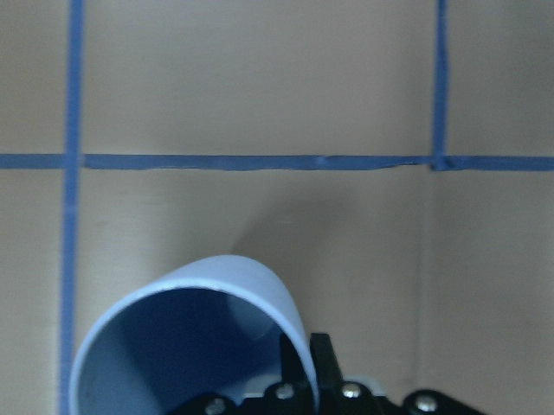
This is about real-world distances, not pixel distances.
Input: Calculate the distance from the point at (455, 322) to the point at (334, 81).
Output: 7.2 in
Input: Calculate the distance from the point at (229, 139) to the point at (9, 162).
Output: 5.8 in
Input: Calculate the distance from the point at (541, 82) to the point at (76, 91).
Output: 12.3 in
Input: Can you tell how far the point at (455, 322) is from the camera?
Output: 10.6 in
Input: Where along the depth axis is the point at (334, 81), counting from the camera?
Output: 10.5 in
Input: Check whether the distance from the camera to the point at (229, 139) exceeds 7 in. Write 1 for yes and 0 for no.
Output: 1
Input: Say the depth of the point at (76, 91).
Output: 10.5 in
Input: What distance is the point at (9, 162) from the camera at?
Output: 10.5 in
